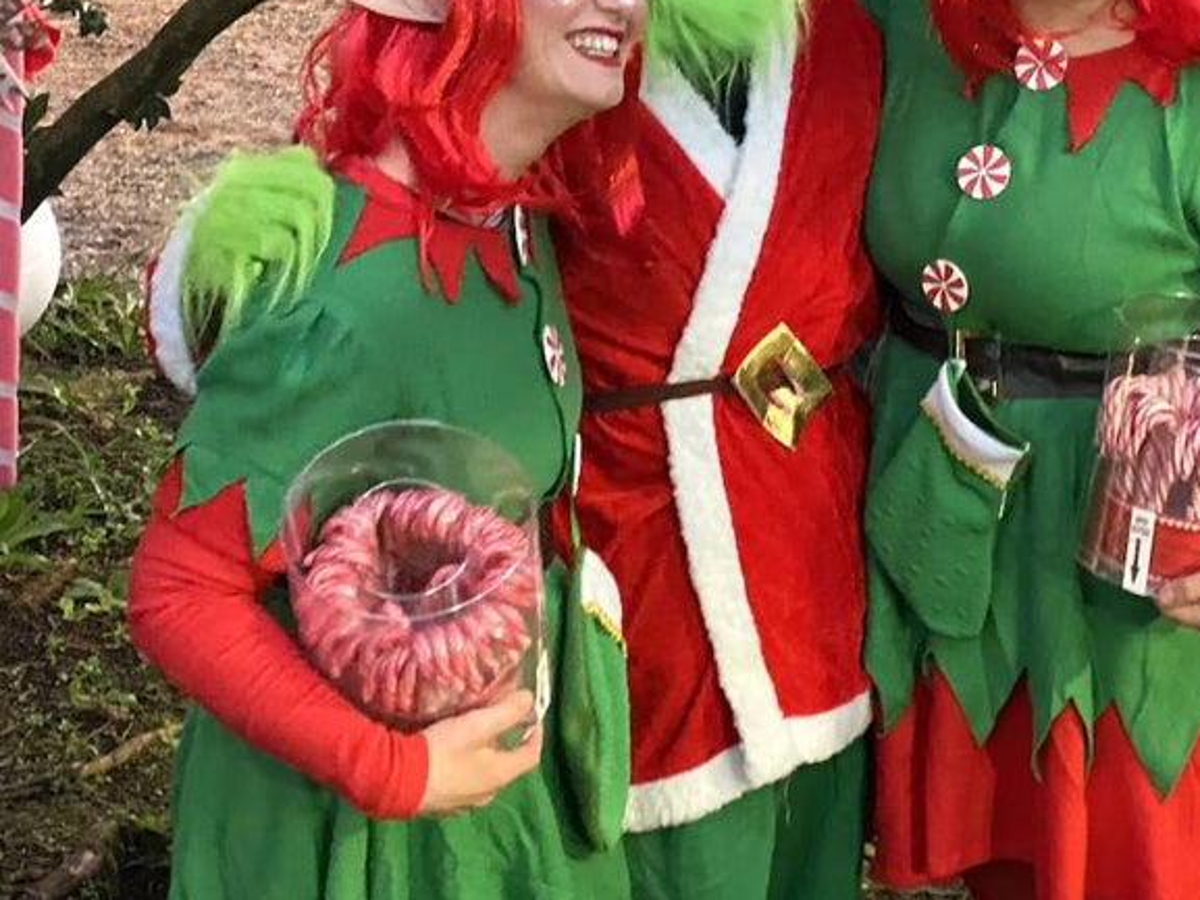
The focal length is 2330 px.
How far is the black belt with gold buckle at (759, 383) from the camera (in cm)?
216.0
